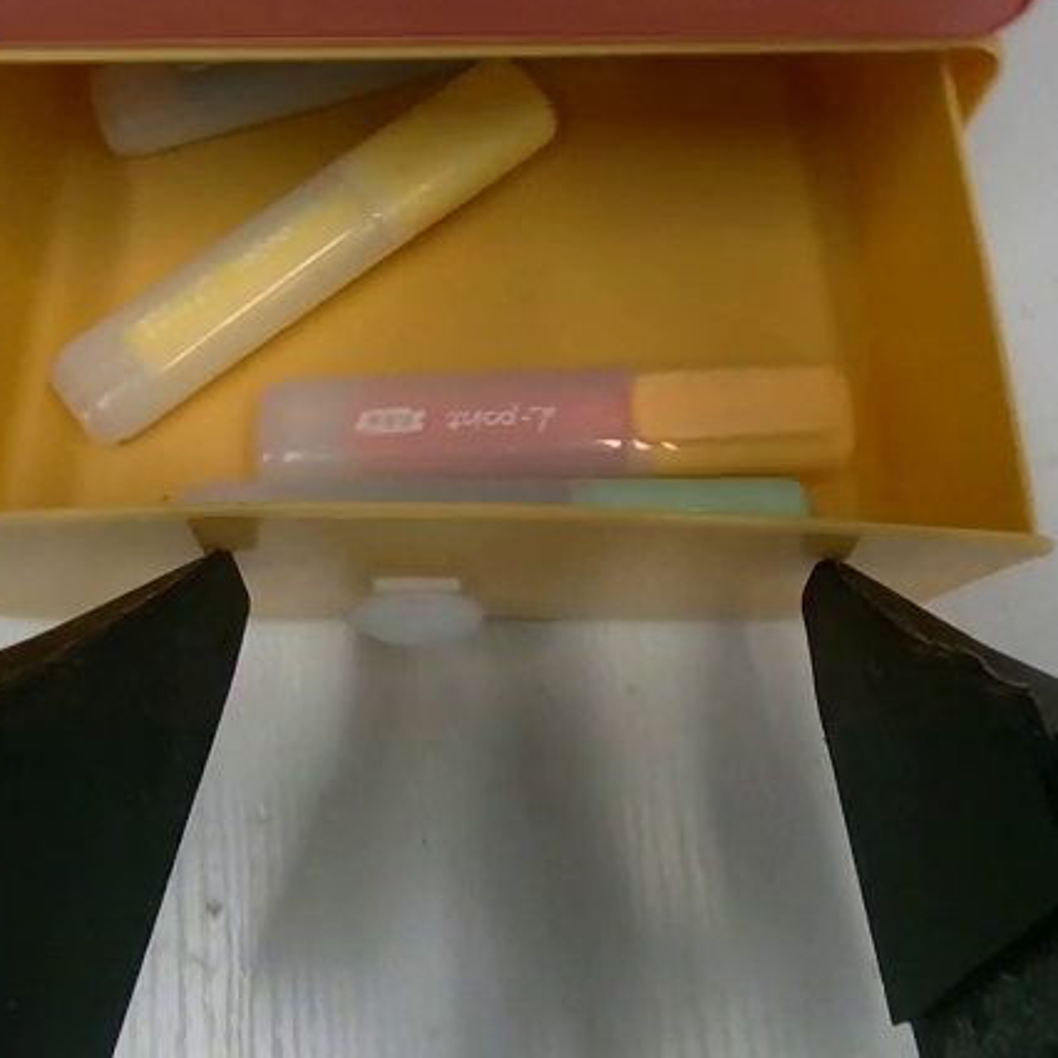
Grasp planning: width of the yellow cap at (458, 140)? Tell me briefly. The real-world width of the yellow cap at (458, 140) is close to 0.022 m.
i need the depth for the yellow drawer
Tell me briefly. The camera sees the yellow drawer at a depth of 0.221 m.
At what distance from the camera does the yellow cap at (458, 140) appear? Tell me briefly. From the viewpoint of this photo, the yellow cap at (458, 140) is 0.205 m away.
